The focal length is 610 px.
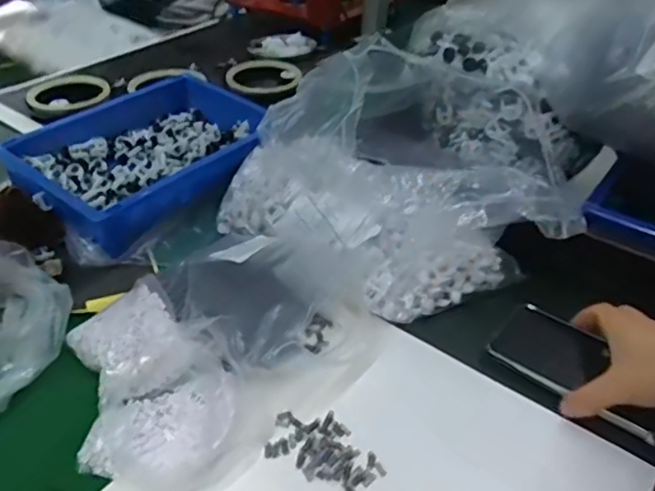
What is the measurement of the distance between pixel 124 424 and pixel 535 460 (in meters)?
0.326

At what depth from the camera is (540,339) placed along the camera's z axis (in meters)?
0.553

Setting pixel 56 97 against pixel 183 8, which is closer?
pixel 56 97

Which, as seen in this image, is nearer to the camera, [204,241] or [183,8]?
[204,241]

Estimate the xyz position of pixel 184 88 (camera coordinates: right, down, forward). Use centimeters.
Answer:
(-20.5, -22.5, 86.3)

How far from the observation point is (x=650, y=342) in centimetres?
48.5

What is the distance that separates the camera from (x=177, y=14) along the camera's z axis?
1.502 m

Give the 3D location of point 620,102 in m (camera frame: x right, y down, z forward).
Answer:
(0.271, -0.132, 0.576)

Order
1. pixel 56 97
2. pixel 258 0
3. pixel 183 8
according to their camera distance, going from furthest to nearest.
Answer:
pixel 183 8, pixel 258 0, pixel 56 97

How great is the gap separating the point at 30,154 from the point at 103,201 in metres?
0.118

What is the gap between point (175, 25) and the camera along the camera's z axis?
1.483 meters

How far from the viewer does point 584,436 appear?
19.33 inches

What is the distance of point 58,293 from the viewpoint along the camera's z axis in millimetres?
532

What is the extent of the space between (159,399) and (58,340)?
0.107m

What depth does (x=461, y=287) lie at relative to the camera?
600mm

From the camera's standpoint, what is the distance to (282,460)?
0.459 m

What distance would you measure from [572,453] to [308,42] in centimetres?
90.3

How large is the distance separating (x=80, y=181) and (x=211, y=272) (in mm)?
289

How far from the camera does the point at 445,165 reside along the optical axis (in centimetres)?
69.3

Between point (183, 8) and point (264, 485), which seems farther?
point (183, 8)

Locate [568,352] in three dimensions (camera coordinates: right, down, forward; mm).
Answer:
(210, 93, 540)

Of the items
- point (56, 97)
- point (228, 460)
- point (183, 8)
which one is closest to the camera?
point (228, 460)

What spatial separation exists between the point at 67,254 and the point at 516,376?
479 mm
